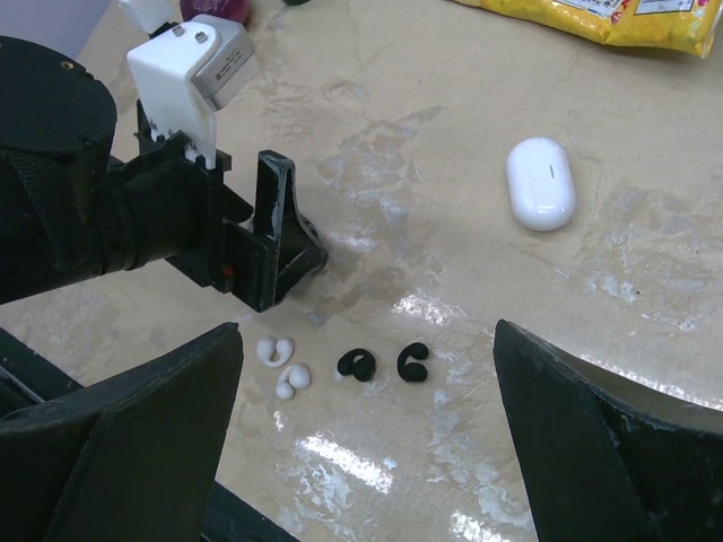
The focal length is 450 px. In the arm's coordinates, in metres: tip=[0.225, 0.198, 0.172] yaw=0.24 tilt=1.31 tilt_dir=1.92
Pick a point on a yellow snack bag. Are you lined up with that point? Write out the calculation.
Yellow snack bag: pixel (681, 25)
Spot straight below the gripper: (463, 397)
Error right in the picture ≈ 0.159 m
Error up in the picture ≈ 0.201 m
Picture right, in the arm's axes = (cos(yaw), sin(yaw)) = (cos(0.24), sin(0.24)) = (0.971, 0.238)
Picture up, in the arm's axes = (-sin(yaw), cos(yaw)) = (-0.238, 0.971)
Move = error right × picture right + error up × picture up = 0.159 × (0.971, 0.238) + 0.201 × (-0.238, 0.971) = (0.107, 0.233) m
New position = tip + move = (0.225, 0.198) + (0.107, 0.233) = (0.332, 0.431) m
Distance to move = √(0.107² + 0.233²) = 0.256 m
Lined up (within 0.02 m)? 0.256 ≥ 0.02, so no
